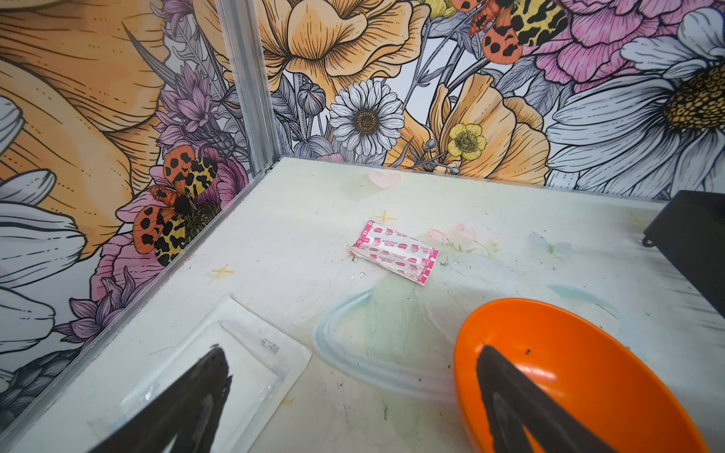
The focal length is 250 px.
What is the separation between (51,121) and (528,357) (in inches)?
16.26

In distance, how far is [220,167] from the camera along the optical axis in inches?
15.90

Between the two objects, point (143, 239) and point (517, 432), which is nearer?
point (517, 432)

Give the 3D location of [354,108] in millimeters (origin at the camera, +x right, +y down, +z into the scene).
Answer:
(2, -174, 430)

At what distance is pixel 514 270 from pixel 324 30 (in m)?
0.392

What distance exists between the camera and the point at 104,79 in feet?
0.777

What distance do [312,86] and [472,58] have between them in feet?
0.807

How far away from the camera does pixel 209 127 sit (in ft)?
1.215

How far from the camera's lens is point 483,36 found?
1.101 ft

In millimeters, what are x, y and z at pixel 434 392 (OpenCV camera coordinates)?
(59, 119, 185)

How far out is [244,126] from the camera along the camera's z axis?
1.475ft

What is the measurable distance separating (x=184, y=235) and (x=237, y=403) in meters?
0.254

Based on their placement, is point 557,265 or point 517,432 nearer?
point 517,432

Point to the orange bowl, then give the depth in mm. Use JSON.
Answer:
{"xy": [589, 373], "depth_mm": 169}

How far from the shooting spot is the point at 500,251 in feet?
0.946

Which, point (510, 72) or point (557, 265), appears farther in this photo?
point (510, 72)

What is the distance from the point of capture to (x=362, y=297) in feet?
0.800

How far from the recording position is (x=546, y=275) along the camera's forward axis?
0.867 ft
